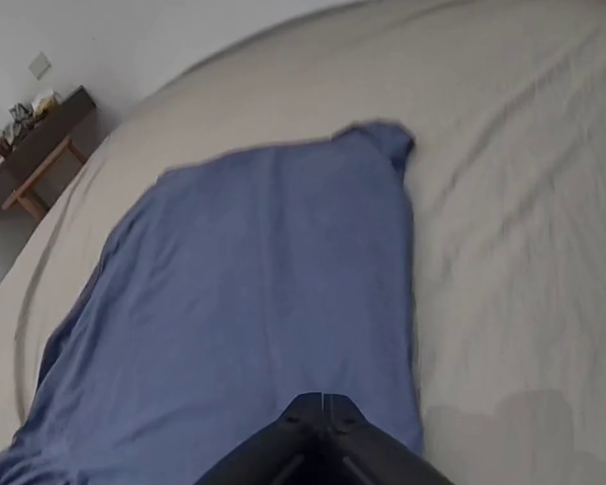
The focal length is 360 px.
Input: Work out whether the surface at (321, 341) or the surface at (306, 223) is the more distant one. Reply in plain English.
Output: My answer is the surface at (306, 223).
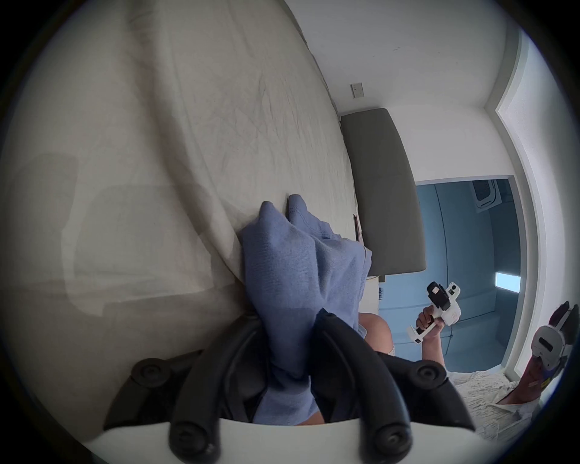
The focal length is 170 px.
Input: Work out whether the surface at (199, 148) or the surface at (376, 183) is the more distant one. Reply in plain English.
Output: My answer is the surface at (376, 183).
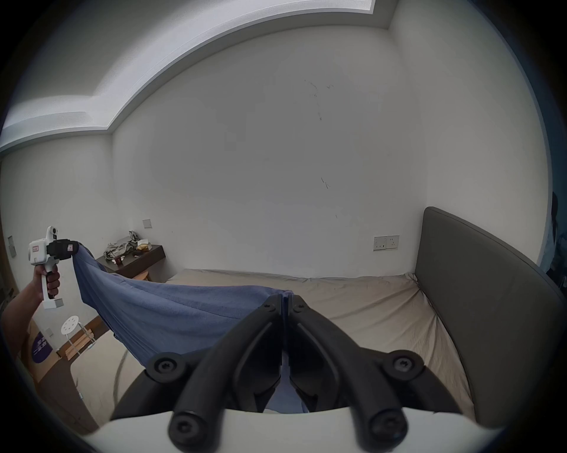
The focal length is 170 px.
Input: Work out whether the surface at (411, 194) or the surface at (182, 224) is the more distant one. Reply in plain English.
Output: My answer is the surface at (182, 224).
